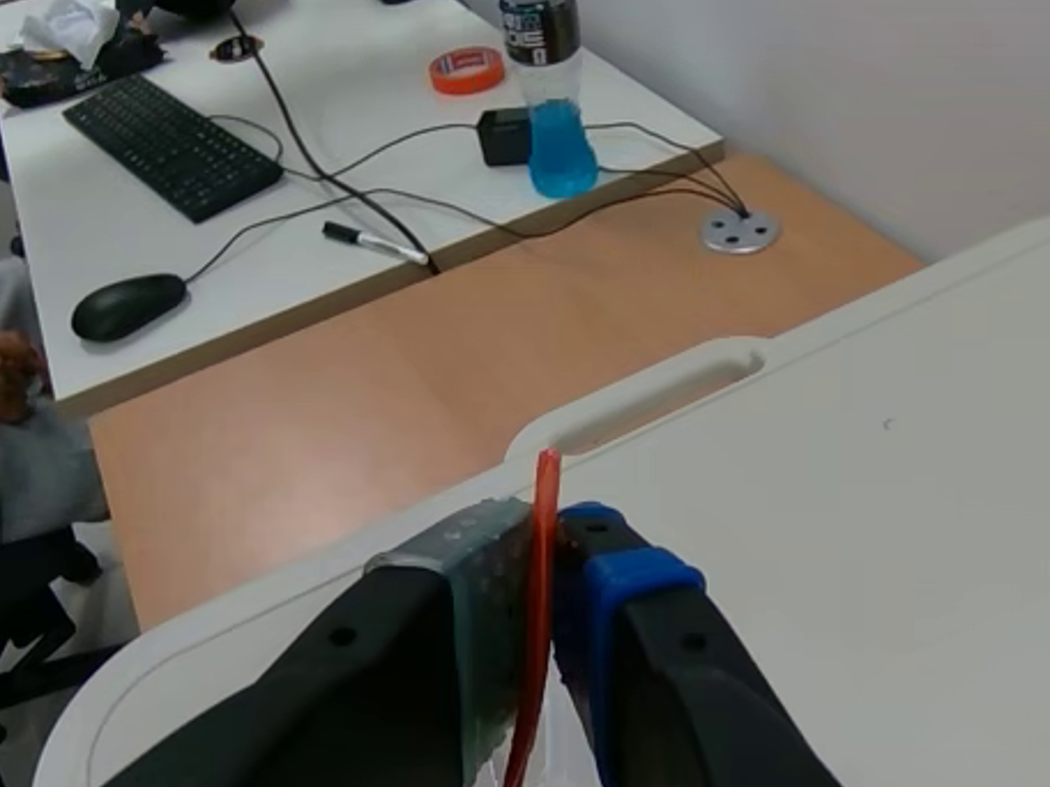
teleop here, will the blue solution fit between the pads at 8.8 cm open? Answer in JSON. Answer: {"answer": true}
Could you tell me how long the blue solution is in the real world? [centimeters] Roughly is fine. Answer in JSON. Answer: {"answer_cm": 9}
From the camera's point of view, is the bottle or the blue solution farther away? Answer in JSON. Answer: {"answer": "blue solution"}
